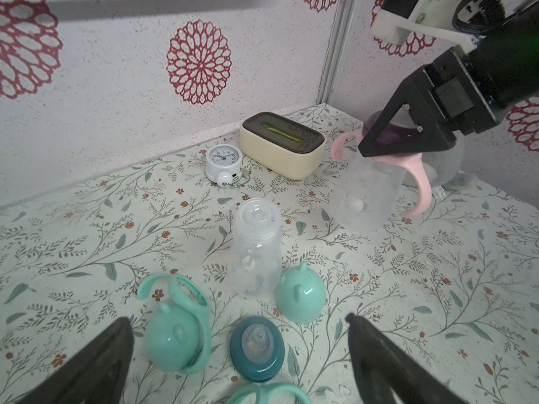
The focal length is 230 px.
### Let's figure out how wide the small white alarm clock located at <224, 156> is.
A: 4.9 cm
B: 3.1 cm
C: 7.7 cm
D: 12.2 cm
C

### Estimate depth: the small white alarm clock located at <224, 156>.
A: 100.3 cm
B: 49.8 cm
B

